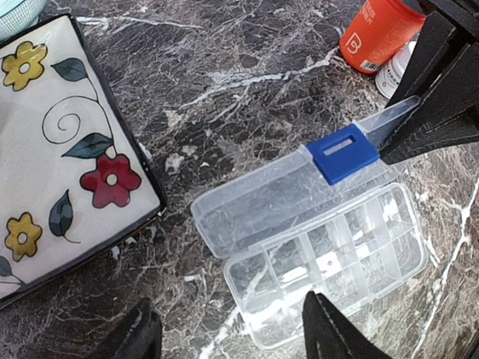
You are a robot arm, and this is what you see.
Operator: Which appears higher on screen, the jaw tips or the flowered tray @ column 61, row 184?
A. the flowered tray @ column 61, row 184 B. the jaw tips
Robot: A
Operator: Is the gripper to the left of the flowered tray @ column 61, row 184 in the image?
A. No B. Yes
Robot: A
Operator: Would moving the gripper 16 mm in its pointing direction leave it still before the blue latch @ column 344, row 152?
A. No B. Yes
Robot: B
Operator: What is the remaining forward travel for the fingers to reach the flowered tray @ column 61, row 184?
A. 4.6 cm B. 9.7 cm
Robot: B
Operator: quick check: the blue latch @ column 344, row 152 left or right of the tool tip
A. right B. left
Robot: A
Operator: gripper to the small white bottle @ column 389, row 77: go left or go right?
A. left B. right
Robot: B
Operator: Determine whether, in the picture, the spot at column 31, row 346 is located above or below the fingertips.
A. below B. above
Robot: A
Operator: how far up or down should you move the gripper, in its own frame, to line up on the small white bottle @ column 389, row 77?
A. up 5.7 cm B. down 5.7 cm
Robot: A
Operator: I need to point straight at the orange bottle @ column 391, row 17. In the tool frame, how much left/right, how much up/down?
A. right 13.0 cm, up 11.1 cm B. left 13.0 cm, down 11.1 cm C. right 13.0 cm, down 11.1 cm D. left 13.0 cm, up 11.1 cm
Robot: A
